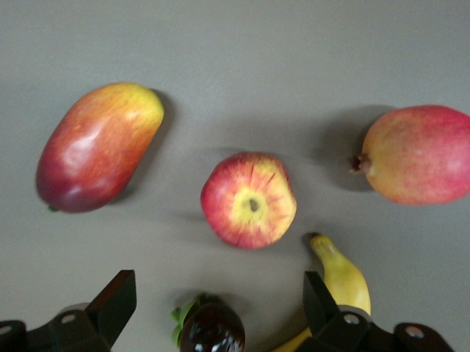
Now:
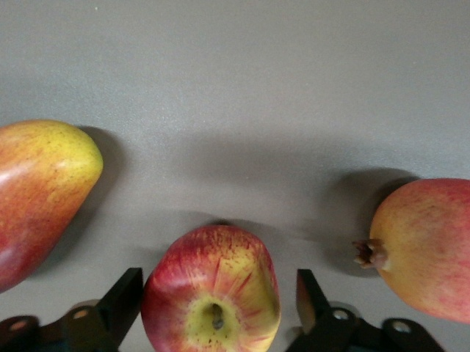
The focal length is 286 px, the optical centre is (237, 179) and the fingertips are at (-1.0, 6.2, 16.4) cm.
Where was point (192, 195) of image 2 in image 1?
[227, 135]
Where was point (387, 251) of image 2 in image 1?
[371, 159]
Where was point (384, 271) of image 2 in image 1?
[369, 176]
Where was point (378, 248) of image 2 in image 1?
[365, 158]
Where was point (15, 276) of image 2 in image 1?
[114, 190]
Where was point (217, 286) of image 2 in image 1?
[252, 181]
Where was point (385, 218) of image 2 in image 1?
[370, 136]
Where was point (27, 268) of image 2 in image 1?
[120, 186]
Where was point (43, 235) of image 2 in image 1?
[129, 162]
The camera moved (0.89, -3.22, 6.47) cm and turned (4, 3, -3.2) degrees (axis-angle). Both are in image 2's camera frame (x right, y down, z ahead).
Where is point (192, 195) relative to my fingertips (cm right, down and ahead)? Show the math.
Same point in image 1: (227, 135)
Lens distortion: small
With the camera's turn undone = (227, 135) rotated by (-4, -3, 3.2) degrees = (214, 154)
Shift in y = 154 − 195 = -41 px
Pixels from centre = 154 − 179 = -25 px
Depth = (focal length × move down − pixels from centre × move ahead) ÷ shift = (286 × (-3.22) − (-25) × 6.47) ÷ (-41) = (-920.92 − (-161.75)) ÷ (-41) = -759.17 ÷ (-41) = 18.5 cm
Right of the camera = (x − centre x) × depth ÷ focal length = (192 − 237) × 18.5 ÷ 286 = -2.9 cm
Down from the camera = (y − centre y) × depth ÷ focal length = (195 − 179) × 18.5 ÷ 286 = 1.0 cm
Offset = (right, down, depth) − fingertips = (-2.9, 1.0, 18.5) − (-1.0, 6.2, 16.4) = (-1.9, -5.2, 2.1) cm
Between the fingers? no
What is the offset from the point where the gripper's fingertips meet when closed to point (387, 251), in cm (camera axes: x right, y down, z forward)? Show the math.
Same point in image 1: (371, 159)
Lens distortion: small
With the camera's turn undone = (371, 159) rotated by (-4, -3, 3.2) degrees = (353, 186)
Shift in y = 186 − 251 = -65 px
Pixels from centre = 186 − 179 = 7 px
Depth = (focal length × move down − pixels from centre × move ahead) ÷ shift = (286 × (-3.22) − 7 × 6.47) ÷ (-65) = (-920.92 − 45.29) ÷ (-65) = -966.21 ÷ (-65) = 14.9 cm
Right of the camera = (x − centre x) × depth ÷ focal length = (387 − 237) × 14.9 ÷ 286 = 7.8 cm
Down from the camera = (y − centre y) × depth ÷ focal length = (251 − 179) × 14.9 ÷ 286 = 3.8 cm
Offset = (right, down, depth) − fingertips = (7.8, 3.8, 14.9) − (-1.0, 6.2, 16.4) = (8.8, -2.4, -1.5) cm
Between the fingers? no
